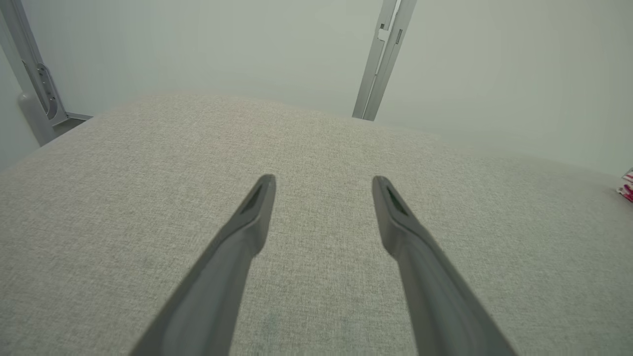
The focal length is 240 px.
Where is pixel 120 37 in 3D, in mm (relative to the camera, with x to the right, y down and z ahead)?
(-560, -381, 664)

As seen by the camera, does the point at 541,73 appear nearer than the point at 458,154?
No

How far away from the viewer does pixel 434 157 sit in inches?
13.79

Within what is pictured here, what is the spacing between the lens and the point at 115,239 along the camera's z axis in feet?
0.58

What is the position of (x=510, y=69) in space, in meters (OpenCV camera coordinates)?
(0.534, -0.274, 0.639)

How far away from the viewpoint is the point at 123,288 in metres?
0.15

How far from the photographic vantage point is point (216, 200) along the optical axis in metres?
0.22

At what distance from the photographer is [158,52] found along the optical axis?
26.88 inches

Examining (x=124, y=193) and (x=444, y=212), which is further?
(x=444, y=212)

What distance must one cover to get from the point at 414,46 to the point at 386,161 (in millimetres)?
476

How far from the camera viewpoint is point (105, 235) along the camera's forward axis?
177 millimetres

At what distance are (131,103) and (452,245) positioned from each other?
469mm

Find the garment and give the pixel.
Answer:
(627, 186)

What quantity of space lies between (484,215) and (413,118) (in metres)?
0.54

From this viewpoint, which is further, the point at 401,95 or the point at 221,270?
the point at 401,95

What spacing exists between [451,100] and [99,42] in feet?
3.45

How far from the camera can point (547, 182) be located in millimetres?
362

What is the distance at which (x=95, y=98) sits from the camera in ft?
2.54
